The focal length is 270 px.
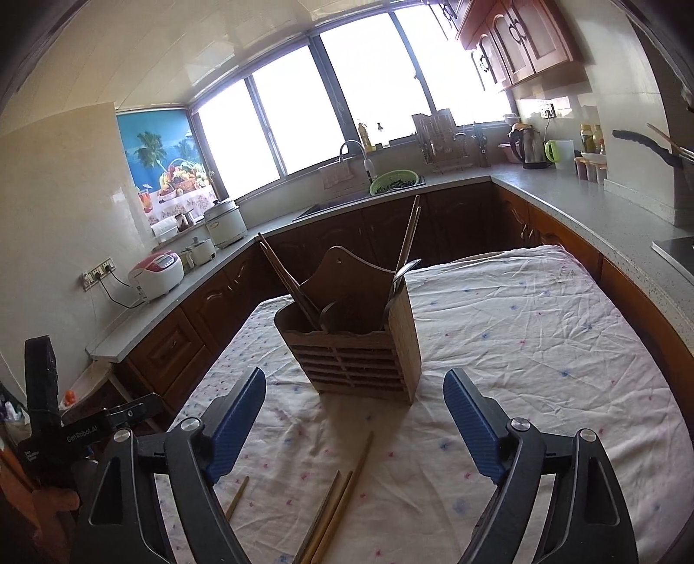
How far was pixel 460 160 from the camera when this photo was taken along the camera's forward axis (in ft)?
4.681

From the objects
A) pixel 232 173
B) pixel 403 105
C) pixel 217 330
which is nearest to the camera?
pixel 217 330

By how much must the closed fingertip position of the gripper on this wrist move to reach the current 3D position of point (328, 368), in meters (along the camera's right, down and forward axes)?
(-0.032, 0.052, 0.196)

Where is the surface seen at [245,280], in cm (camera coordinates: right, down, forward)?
(-63.0, -10.0, 148.6)

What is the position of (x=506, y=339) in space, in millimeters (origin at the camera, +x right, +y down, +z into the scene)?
(217, 59, 330)

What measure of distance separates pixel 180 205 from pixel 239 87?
3.912 feet

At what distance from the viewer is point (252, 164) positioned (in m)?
2.074

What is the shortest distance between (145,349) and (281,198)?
1595 mm

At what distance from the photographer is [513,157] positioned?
1249mm

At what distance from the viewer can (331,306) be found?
0.943ft

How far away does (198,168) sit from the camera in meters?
1.949

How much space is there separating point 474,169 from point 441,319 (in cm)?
132.9

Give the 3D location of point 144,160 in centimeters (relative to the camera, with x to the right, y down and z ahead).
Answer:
(-159.7, -105.2, 137.4)

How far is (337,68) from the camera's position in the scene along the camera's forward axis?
59.73 inches

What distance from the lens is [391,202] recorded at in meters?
1.313

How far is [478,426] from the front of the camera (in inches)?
3.08

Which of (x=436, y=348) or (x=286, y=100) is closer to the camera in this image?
(x=436, y=348)

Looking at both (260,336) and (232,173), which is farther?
(232,173)

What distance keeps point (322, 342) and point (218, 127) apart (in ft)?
8.601

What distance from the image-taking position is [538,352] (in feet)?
0.936

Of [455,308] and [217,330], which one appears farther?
[217,330]

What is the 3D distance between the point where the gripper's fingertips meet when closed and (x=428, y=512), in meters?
0.183

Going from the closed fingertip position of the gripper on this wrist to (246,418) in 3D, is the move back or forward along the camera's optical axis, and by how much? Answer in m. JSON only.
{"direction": "back", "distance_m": 0.038}

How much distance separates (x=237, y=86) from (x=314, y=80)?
2.480 feet

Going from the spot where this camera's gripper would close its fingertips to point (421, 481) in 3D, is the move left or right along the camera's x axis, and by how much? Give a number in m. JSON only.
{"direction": "right", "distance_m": 0.067}

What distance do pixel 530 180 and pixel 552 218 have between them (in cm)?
38.7

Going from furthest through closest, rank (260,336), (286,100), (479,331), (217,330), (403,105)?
1. (286,100)
2. (403,105)
3. (217,330)
4. (260,336)
5. (479,331)
